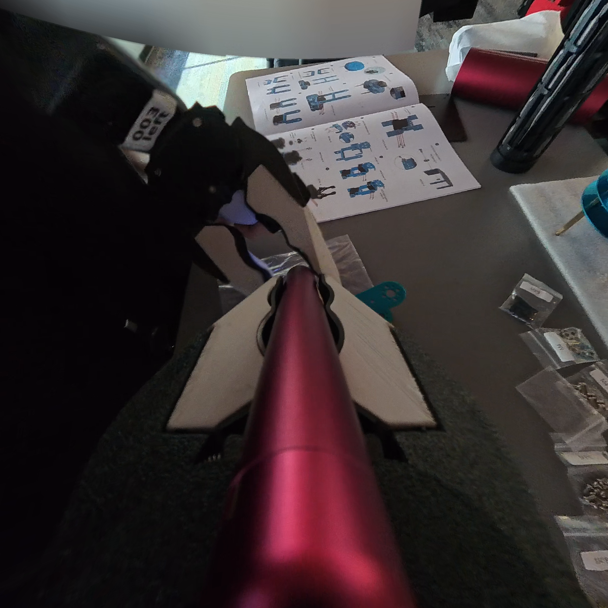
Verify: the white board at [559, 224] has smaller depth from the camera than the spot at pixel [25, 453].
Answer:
nope
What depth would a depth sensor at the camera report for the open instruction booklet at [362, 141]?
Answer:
40.8 centimeters
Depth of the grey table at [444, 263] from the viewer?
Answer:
30.5 centimeters
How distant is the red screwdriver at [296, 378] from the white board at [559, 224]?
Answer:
41.8 centimeters
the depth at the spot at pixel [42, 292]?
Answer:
17.3 centimeters
